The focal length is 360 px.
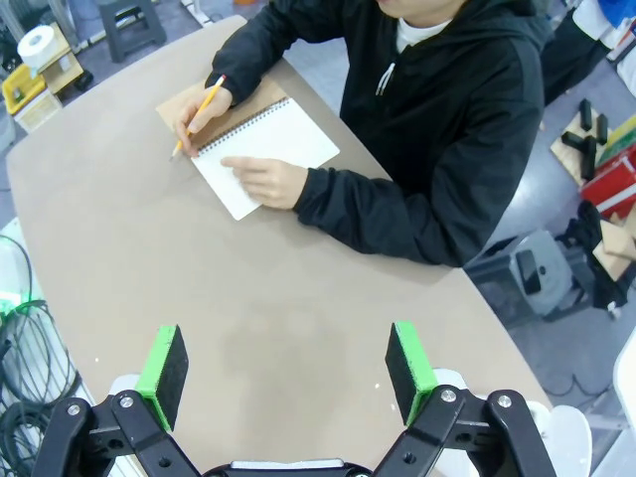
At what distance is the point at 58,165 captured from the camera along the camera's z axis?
54.0cm

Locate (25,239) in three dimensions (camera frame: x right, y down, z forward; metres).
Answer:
(-0.524, -0.013, 0.495)

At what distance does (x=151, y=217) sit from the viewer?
20.94 inches

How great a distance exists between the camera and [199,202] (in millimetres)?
546

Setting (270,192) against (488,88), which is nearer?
(488,88)

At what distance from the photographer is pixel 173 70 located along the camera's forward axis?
2.024 ft

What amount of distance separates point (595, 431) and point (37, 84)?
3.40m

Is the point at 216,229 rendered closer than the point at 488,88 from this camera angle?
No

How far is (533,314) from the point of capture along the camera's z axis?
107.4 centimetres

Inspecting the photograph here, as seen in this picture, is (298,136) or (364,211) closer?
(364,211)

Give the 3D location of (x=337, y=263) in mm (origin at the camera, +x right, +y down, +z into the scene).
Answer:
(27, 25, 539)

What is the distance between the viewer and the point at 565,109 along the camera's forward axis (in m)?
1.92

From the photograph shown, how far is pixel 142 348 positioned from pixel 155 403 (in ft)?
1.47

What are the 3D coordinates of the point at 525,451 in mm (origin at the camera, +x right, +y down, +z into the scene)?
(50, 50, 68)

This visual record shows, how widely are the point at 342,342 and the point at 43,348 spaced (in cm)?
61.1

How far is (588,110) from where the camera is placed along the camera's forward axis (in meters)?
1.84

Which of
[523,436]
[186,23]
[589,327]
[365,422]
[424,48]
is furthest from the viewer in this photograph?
[186,23]

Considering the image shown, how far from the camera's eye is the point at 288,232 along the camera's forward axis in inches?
21.49

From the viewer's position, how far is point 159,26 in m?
1.61

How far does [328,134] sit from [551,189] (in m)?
1.71

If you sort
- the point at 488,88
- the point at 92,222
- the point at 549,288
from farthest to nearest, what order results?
the point at 549,288
the point at 92,222
the point at 488,88

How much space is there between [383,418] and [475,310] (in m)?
0.22

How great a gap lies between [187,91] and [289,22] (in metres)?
0.23
